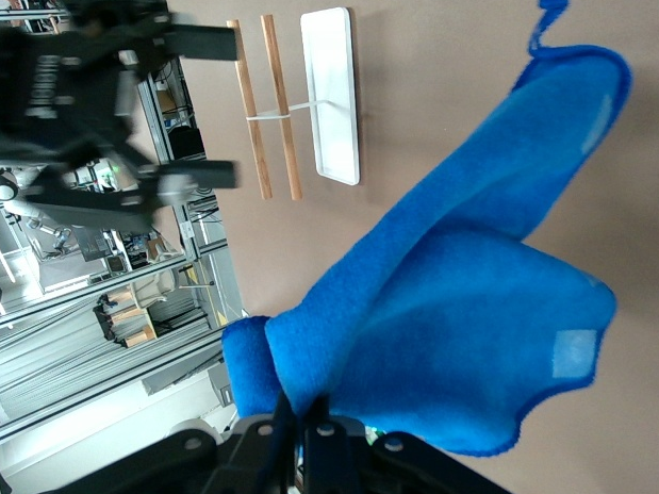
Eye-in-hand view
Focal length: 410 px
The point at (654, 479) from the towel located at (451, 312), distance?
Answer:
approximately 410mm
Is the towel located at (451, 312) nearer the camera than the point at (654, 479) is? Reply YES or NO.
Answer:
YES
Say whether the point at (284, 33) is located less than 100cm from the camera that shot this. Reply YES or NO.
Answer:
YES
